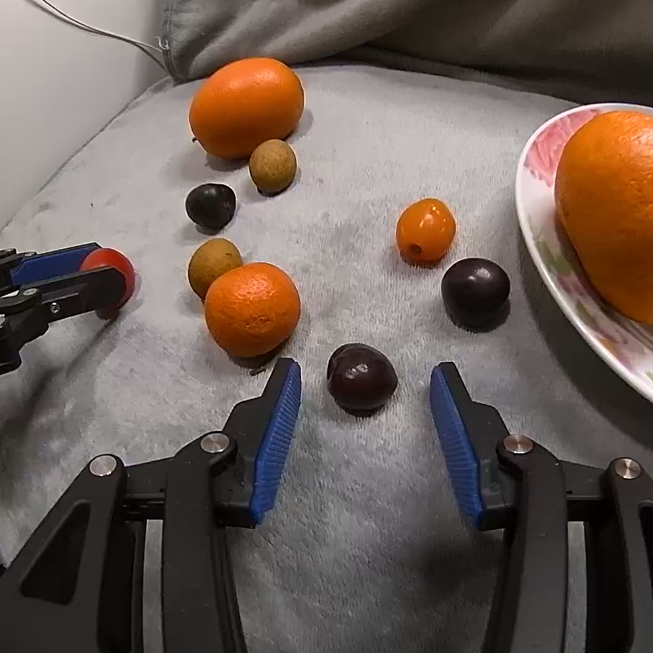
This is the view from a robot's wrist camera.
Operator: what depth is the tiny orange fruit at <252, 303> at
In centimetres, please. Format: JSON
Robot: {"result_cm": 12.6}
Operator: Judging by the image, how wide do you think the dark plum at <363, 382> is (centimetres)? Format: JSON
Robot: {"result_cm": 2.3}
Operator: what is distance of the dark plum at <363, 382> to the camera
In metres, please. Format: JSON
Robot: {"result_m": 0.115}
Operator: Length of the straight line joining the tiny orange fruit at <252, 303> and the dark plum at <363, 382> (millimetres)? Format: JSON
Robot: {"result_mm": 45}
